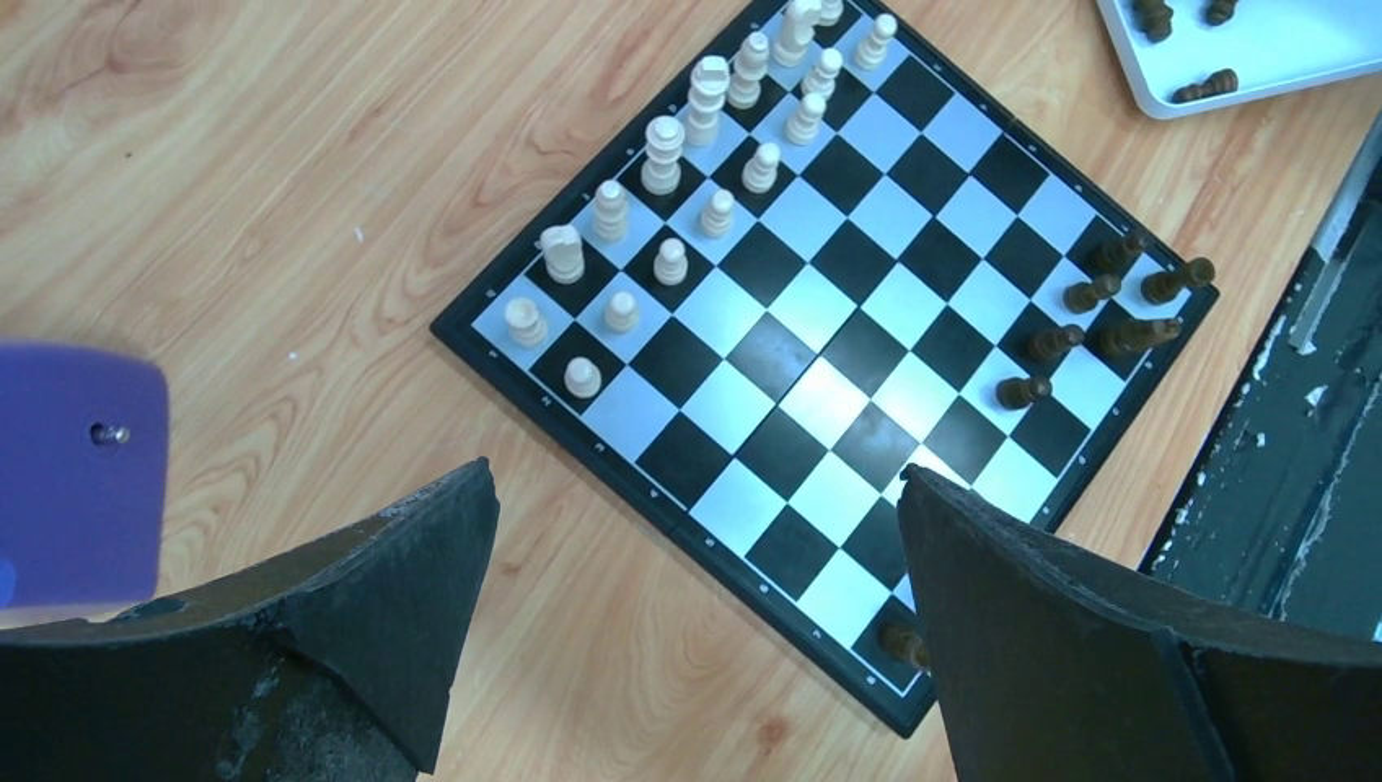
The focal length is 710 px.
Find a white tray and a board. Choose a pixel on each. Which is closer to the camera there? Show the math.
White tray: pixel (1298, 44), depth ≈ 39.7 cm
Board: pixel (804, 370), depth ≈ 33.2 cm
Depths: 33.2 < 39.7
Closer to the camera: board
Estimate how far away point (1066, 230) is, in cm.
36.0
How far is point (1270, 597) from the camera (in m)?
0.360
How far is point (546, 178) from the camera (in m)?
0.348
